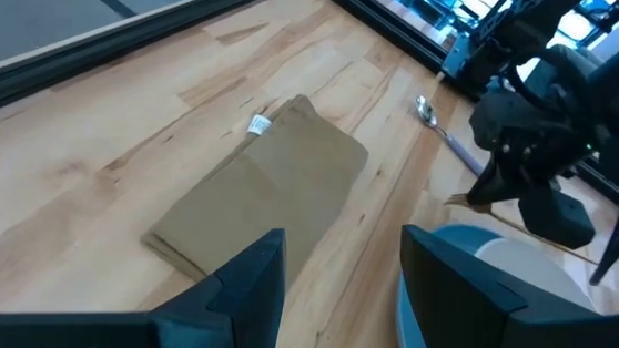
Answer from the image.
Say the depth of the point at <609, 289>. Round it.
It's roughly 49cm from the lens.
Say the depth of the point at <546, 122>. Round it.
It's roughly 31cm from the lens.
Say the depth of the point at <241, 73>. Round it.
It's roughly 44cm from the lens.
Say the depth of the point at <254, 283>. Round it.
It's roughly 7cm from the lens.
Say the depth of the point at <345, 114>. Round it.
It's roughly 48cm from the lens.
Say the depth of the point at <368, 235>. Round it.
It's roughly 37cm from the lens.
